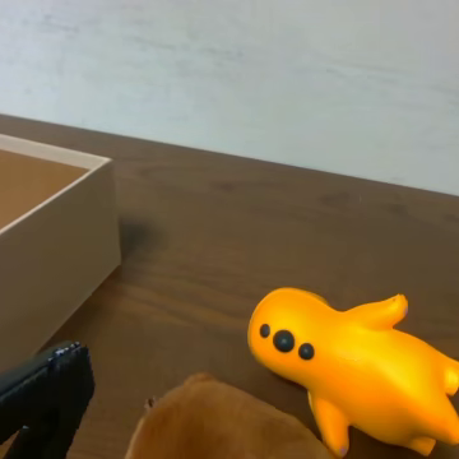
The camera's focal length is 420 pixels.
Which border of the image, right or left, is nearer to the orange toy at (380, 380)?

right

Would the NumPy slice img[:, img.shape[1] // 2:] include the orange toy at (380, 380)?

yes

